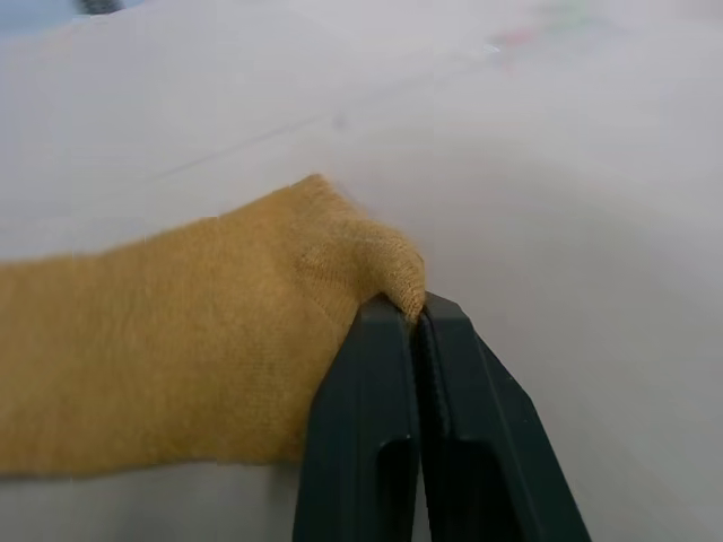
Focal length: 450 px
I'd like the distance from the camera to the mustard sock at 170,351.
0.098 m

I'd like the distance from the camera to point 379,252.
0.099 m

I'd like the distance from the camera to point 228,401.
0.091 m

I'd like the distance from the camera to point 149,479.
0.084 m

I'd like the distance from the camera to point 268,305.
0.105 m

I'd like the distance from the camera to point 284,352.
0.096 m

